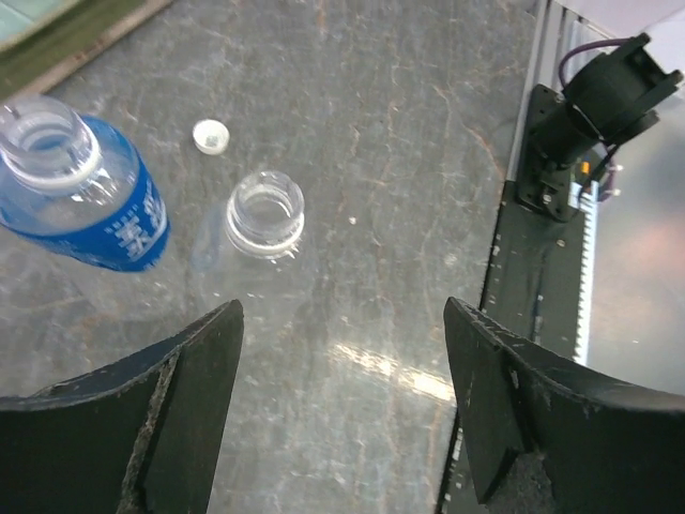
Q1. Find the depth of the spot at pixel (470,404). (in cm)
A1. 11.6 cm

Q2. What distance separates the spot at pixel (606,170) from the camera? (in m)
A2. 0.554 m

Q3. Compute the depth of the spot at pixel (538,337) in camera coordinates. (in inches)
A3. 16.8 in

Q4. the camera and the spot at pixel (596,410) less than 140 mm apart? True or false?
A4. True

